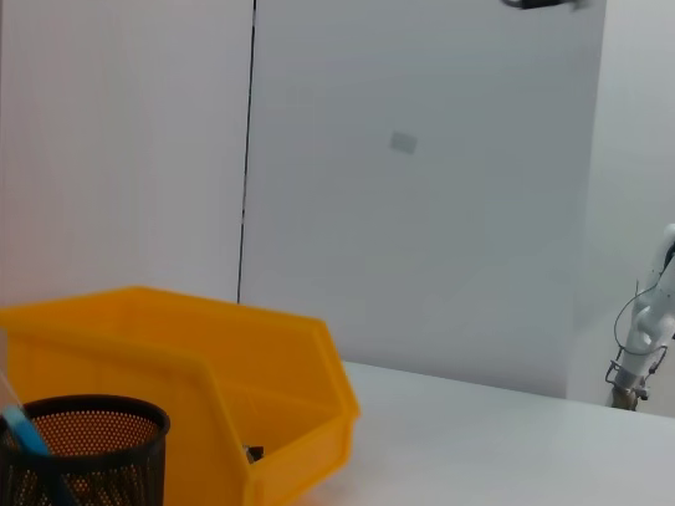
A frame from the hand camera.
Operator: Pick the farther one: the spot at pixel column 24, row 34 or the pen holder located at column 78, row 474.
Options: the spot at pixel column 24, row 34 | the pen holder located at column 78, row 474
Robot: the spot at pixel column 24, row 34
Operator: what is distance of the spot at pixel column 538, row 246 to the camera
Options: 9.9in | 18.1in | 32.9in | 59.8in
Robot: 32.9in
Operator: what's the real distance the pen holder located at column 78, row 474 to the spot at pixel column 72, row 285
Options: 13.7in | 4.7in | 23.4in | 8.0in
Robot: 13.7in
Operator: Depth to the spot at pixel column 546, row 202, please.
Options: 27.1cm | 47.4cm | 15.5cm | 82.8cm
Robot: 82.8cm
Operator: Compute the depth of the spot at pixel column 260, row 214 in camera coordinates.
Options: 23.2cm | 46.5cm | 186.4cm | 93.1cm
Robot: 93.1cm
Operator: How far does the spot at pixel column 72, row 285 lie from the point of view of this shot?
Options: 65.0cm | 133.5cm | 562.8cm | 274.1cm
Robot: 65.0cm
